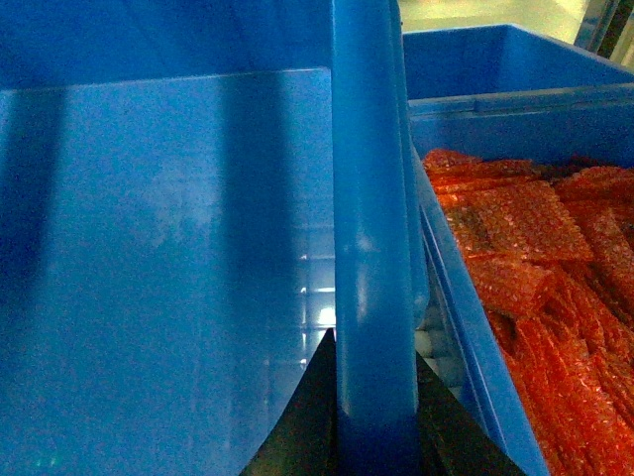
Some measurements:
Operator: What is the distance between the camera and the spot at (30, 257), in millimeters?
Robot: 272 mm.
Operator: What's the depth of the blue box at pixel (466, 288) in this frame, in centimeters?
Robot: 26.0 cm.
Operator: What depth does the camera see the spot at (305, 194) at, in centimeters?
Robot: 27.0 cm.
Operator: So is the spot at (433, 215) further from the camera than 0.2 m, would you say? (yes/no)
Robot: Yes.
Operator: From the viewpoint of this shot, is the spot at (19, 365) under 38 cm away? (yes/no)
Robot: Yes.
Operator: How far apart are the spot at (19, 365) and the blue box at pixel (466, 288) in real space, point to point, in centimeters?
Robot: 28.8 cm.
